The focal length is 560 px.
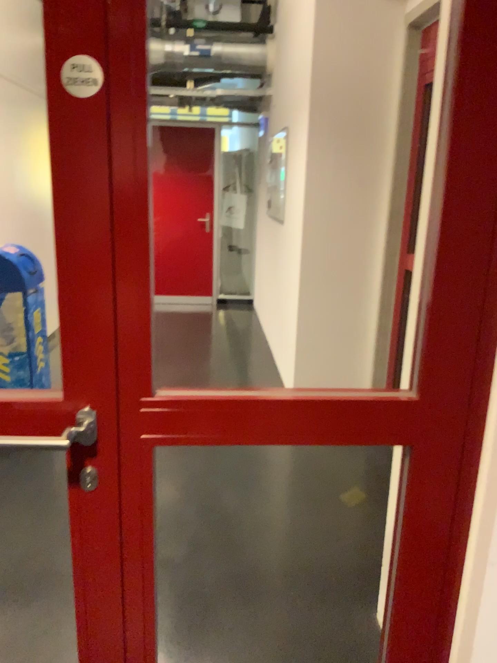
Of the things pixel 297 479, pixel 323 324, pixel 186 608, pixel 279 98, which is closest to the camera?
pixel 186 608

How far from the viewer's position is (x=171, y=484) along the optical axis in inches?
110

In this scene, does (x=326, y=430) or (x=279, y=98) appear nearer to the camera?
(x=326, y=430)

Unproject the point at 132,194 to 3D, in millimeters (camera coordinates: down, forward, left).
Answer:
(-213, 875, 185)

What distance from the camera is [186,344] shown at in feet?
7.07

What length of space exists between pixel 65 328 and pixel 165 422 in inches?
9.3

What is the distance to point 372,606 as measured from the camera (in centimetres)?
203

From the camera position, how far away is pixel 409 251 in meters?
3.41

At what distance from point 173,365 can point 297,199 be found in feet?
6.78

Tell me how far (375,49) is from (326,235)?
114 cm

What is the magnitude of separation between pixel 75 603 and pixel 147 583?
0.51ft

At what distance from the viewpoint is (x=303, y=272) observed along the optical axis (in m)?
3.67

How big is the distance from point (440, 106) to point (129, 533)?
0.92 m

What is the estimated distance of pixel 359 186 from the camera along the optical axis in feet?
11.7

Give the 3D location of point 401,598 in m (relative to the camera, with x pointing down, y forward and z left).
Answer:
(0.54, 1.12, -0.30)

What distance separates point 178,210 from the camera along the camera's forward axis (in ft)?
6.34

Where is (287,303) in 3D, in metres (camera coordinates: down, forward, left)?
(-0.20, 4.09, -0.28)

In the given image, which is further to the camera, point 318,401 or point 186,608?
point 186,608

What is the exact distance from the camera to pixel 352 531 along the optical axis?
2.47 meters

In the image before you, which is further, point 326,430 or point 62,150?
point 326,430

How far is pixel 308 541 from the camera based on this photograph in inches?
94.1

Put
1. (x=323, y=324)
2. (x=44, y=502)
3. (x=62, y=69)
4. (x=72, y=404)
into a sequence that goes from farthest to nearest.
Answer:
(x=323, y=324) → (x=44, y=502) → (x=72, y=404) → (x=62, y=69)

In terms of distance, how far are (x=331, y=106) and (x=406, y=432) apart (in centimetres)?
286
